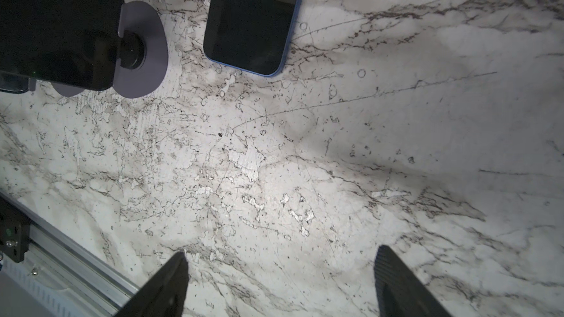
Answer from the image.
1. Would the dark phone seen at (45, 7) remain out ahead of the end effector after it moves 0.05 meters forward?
Yes
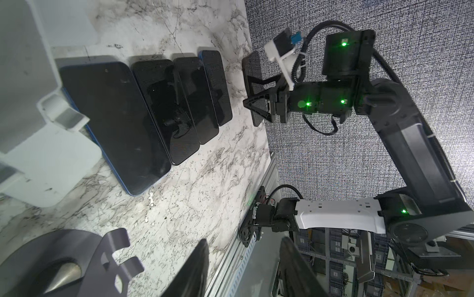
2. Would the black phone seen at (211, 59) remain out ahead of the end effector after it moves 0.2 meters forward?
Yes
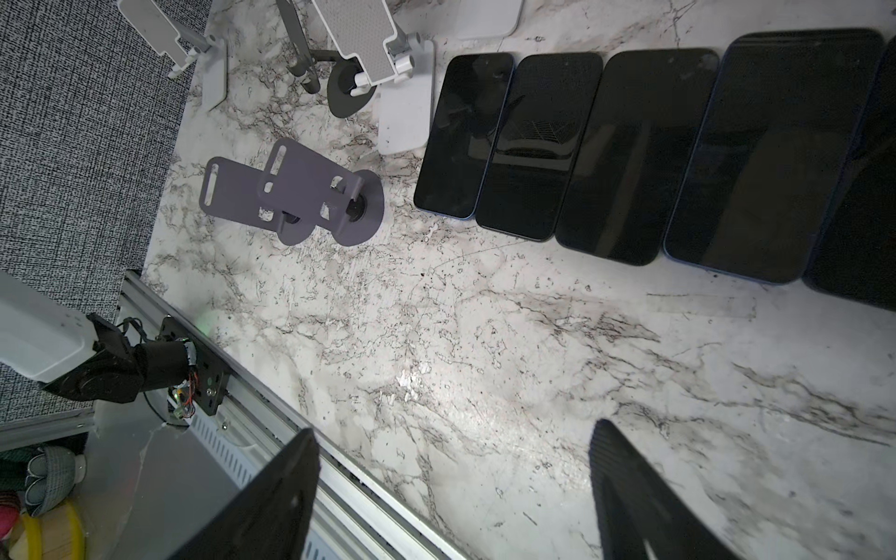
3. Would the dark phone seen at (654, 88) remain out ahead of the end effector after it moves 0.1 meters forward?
Yes
